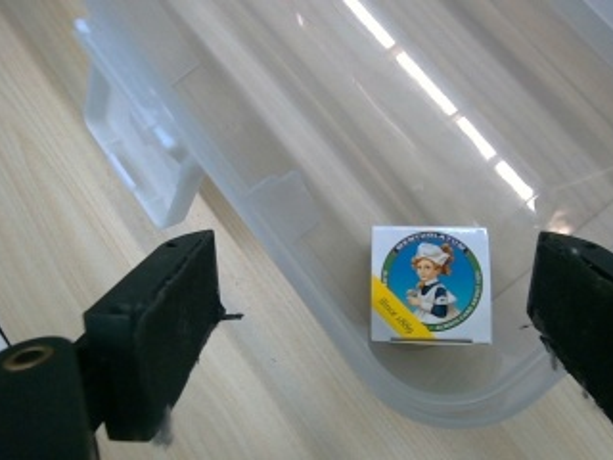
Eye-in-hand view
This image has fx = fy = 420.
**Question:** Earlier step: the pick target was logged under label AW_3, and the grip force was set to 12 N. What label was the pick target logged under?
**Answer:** The pick target was logged under label AW_3.

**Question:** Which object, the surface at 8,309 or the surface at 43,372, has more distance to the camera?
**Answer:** the surface at 8,309

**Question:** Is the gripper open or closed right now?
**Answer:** It is open.

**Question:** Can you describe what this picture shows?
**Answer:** A robot gripper's black fingers are above a clear plastic container on a light wood surface, with a small Mentholatum box inside the container.

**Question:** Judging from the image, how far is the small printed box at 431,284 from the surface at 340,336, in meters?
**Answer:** approximately 0.081 m

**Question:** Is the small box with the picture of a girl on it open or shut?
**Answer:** The small box is shut.

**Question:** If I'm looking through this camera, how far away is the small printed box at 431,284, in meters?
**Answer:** approximately 0.156 m

